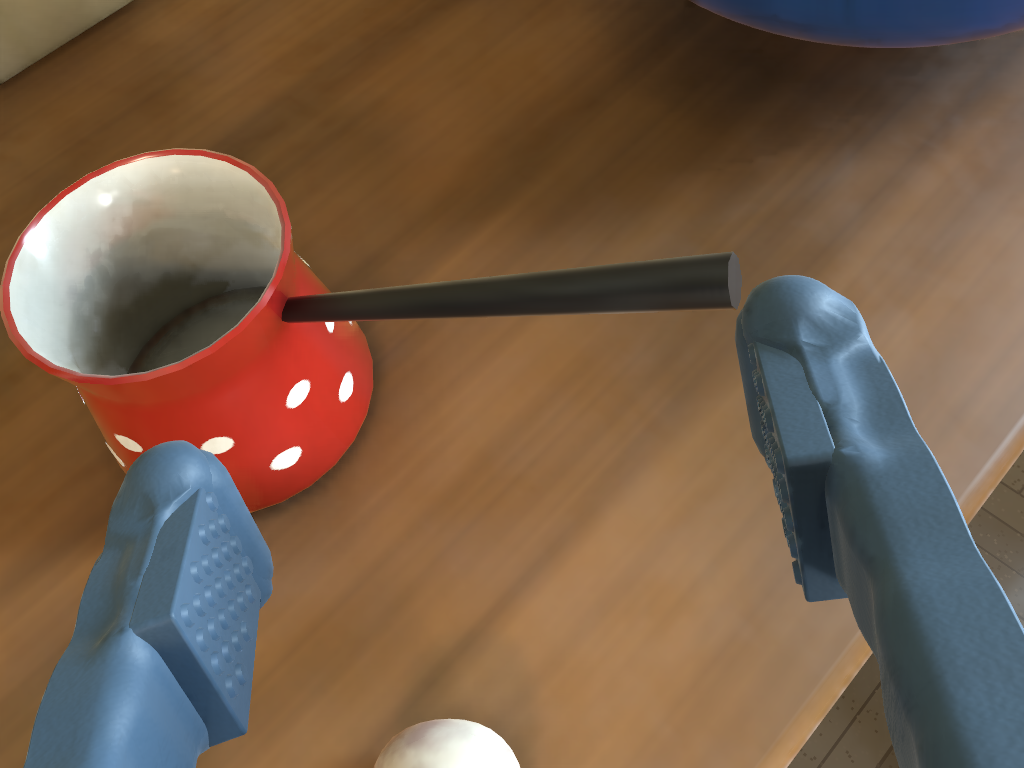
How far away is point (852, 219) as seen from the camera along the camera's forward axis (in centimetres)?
36.3

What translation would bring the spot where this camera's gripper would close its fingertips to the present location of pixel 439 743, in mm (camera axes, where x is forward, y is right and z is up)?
(109, -17, -91)

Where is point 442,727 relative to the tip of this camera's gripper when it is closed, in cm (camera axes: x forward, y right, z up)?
(11.4, -1.6, -8.9)

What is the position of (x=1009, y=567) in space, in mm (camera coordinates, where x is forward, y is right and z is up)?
(1134, 647, -239)

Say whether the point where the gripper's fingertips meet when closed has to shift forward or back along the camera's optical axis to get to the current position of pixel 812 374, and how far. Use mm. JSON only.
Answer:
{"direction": "back", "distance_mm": 28}

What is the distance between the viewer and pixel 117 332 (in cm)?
32.7

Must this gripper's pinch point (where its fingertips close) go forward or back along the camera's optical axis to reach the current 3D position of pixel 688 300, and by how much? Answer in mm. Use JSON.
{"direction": "forward", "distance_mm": 73}

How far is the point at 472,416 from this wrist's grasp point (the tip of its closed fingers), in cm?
19.6

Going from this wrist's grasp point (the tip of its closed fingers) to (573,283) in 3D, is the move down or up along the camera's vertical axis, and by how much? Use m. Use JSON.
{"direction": "up", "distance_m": 0.035}

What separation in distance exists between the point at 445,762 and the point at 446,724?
0.012 metres

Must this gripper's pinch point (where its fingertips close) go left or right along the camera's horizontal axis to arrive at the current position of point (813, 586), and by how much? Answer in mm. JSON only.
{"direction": "right", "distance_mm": 39}

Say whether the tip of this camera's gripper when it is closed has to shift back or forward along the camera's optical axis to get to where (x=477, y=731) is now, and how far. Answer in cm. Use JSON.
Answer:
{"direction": "forward", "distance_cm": 11.4}

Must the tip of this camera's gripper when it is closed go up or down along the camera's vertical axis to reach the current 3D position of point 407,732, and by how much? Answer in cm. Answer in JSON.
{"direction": "down", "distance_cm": 9.1}

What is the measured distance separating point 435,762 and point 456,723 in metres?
0.014

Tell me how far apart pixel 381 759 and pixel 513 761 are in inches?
1.48

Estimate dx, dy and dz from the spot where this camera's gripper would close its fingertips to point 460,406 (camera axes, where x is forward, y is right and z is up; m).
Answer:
(0.198, -0.016, 0.001)

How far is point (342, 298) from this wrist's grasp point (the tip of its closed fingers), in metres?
0.136

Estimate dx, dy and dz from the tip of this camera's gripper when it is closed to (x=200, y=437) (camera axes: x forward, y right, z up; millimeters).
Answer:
(143, -96, -8)

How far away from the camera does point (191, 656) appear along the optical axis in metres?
0.104

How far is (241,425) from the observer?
28.1 cm
